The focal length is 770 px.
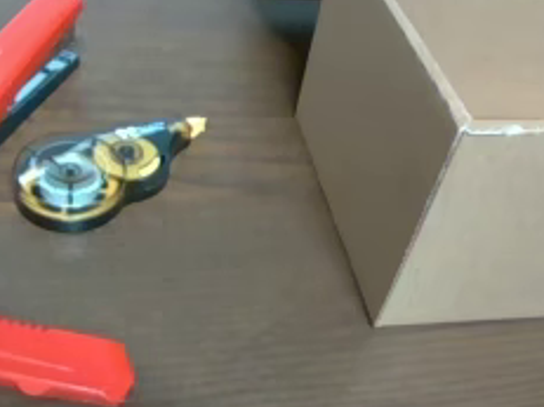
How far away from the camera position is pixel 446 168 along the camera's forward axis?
242 millimetres

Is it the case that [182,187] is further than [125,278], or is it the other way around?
[182,187]

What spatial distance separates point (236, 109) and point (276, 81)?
37 millimetres

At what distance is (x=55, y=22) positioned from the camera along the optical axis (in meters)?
0.34

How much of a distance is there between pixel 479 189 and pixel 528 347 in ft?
0.29

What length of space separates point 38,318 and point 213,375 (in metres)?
0.07

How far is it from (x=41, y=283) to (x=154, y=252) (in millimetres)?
47

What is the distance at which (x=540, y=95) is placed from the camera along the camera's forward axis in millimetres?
412

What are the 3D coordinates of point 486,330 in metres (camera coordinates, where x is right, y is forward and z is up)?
(0.083, 0.308, -0.050)

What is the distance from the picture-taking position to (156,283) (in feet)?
0.96

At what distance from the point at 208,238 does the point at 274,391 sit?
7.5 centimetres

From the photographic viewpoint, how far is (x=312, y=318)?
0.30 m

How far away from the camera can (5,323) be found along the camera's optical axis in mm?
255

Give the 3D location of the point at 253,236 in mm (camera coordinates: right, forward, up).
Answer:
(-9, 323, -14)

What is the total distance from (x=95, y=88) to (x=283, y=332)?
6.60 inches

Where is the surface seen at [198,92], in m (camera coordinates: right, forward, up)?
(-0.038, 0.390, 0.057)

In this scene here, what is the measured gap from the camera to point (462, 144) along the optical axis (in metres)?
0.24

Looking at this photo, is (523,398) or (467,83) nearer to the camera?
(523,398)

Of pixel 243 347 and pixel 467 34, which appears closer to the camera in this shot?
pixel 243 347

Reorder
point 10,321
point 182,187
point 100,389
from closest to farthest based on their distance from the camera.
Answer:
point 100,389 → point 10,321 → point 182,187

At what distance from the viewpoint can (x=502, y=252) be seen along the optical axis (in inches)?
10.99

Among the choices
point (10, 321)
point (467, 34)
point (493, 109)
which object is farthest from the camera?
point (493, 109)

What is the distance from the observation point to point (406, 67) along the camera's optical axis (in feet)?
0.87
